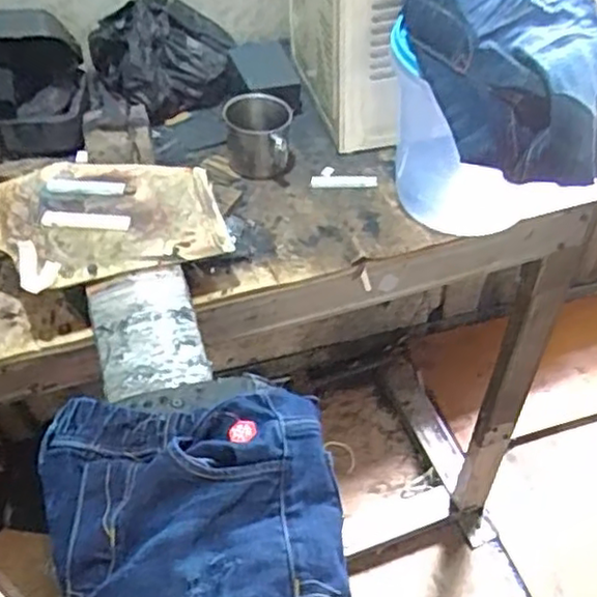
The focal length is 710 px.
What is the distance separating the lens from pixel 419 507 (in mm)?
1465

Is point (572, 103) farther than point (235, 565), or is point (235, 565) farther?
point (572, 103)

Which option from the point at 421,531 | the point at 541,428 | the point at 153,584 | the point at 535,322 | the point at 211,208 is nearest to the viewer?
the point at 153,584

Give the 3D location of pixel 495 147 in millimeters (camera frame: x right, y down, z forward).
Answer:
(183, -136, 666)

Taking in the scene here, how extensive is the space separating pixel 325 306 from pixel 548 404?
3.183 ft

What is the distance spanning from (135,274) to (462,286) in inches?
42.44

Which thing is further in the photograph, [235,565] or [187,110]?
[187,110]

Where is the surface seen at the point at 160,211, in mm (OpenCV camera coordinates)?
(-145, -88, 786)

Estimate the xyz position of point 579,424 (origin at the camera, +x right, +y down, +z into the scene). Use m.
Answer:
(0.677, 0.302, 1.635)

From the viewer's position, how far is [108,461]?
56.5 centimetres

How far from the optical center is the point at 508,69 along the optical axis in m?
0.660

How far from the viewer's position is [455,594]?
53.69 inches

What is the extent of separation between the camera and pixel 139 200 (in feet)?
2.643

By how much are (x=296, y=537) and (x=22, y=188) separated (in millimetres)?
513

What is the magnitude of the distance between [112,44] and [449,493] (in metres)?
1.043

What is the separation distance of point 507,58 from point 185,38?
0.489m

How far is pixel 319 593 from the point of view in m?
0.489

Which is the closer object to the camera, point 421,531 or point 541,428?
point 421,531

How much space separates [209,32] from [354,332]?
34.03 inches

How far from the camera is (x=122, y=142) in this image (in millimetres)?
910

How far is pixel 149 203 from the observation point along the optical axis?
79.9 cm

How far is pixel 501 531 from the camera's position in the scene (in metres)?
1.441

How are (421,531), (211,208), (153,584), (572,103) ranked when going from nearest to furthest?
(153,584) < (572,103) < (211,208) < (421,531)
